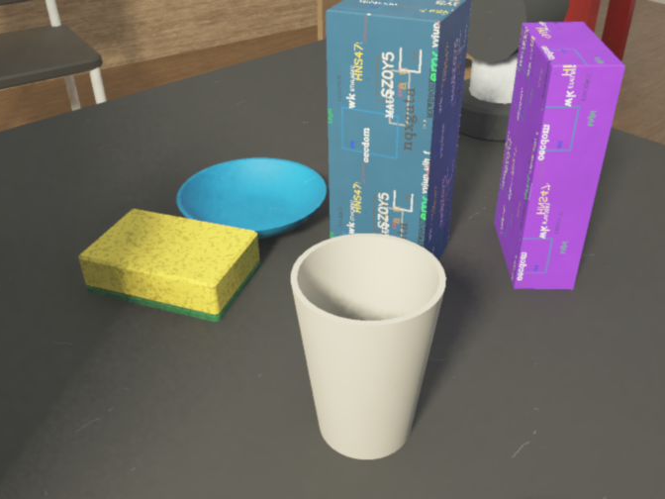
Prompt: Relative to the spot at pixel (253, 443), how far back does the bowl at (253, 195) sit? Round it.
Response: 23 centimetres

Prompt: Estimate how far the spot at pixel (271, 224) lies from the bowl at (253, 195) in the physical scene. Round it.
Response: 5 centimetres

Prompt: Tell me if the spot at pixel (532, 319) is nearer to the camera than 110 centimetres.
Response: yes

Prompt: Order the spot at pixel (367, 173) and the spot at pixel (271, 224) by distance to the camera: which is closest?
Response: the spot at pixel (367, 173)

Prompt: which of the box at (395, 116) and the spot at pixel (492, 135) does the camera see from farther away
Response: the spot at pixel (492, 135)

